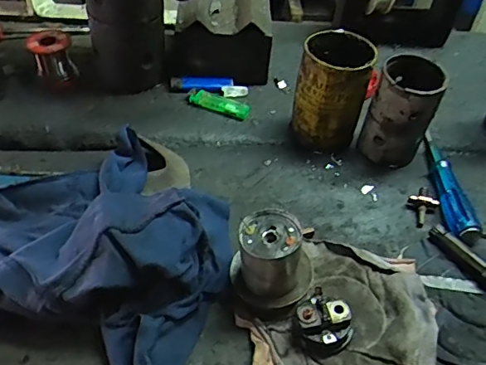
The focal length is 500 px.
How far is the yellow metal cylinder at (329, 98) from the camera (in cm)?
56.5
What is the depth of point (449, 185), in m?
0.53
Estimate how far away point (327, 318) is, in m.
0.40
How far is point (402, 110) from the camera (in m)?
0.52
